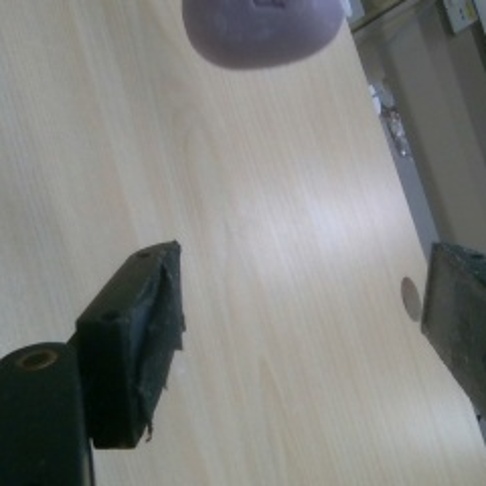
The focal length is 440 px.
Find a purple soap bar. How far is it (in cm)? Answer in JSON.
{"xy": [250, 35], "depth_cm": 13.4}
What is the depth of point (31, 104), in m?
0.200
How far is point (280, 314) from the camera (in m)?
0.299
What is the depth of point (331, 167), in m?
0.418
